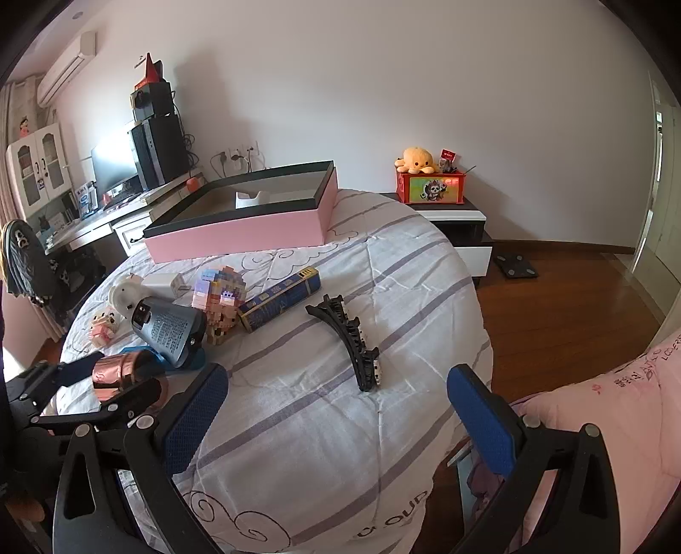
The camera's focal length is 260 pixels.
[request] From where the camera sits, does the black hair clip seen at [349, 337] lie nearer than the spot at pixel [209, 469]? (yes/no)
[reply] No.
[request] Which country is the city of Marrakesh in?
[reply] Marrakesh is in Morocco.
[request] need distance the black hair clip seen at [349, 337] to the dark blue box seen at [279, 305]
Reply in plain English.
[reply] That's roughly 7.4 centimeters.
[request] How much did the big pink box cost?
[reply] Can't tell from a photo
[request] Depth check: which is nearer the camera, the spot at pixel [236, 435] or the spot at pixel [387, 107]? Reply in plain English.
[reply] The spot at pixel [236, 435] is nearer.
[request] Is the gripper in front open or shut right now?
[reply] It's open
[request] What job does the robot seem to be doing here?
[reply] It seems to be handling or sorting small items on a cloth-covered table, perhaps to put them in a box.
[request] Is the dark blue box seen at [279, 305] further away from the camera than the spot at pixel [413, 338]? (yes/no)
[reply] Yes.
